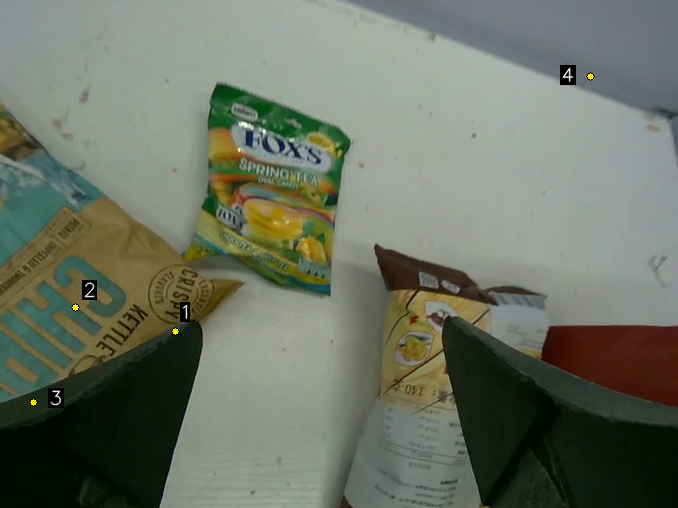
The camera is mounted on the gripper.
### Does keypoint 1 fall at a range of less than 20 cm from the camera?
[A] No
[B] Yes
[B] Yes

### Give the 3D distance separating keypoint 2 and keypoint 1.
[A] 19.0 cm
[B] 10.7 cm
[A] 19.0 cm

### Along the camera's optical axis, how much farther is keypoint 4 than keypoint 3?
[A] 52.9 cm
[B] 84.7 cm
[A] 52.9 cm

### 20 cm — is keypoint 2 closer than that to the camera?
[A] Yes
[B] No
[B] No

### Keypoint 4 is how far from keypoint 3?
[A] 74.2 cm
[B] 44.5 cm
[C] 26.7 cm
[A] 74.2 cm

